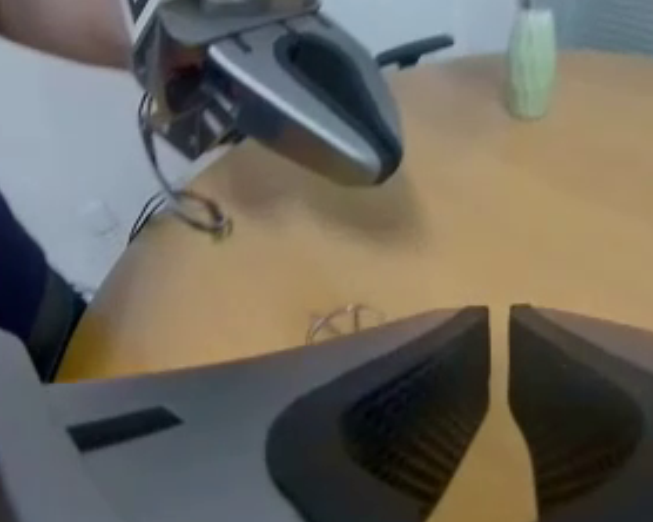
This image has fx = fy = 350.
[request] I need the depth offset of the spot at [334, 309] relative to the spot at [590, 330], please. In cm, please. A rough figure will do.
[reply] 18 cm
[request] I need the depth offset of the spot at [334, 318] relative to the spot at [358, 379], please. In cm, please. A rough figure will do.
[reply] 18 cm
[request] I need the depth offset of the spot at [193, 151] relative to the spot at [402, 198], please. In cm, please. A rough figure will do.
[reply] -7 cm
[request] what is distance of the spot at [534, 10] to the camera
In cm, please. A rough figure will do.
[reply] 25 cm
